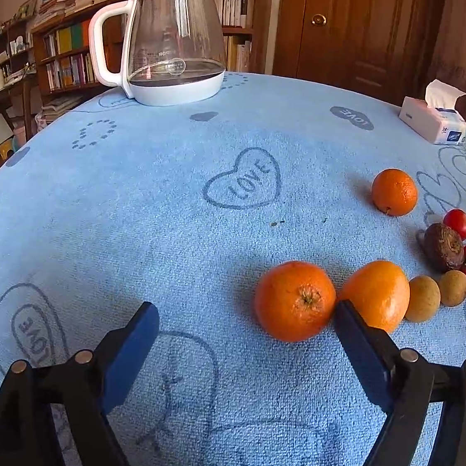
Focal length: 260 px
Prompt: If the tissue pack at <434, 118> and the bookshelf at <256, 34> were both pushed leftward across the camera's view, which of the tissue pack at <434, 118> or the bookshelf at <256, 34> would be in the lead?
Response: The bookshelf.

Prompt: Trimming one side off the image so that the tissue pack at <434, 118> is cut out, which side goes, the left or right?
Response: Right.

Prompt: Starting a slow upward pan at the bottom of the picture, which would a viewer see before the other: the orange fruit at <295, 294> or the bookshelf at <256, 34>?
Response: The orange fruit.

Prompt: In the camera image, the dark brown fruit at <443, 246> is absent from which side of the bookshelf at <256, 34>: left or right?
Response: Left.

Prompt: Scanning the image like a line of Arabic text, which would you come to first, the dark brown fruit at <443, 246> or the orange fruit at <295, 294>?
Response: The dark brown fruit.

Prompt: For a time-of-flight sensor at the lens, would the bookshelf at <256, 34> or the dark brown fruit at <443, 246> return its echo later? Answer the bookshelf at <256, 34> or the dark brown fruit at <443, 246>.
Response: The bookshelf.

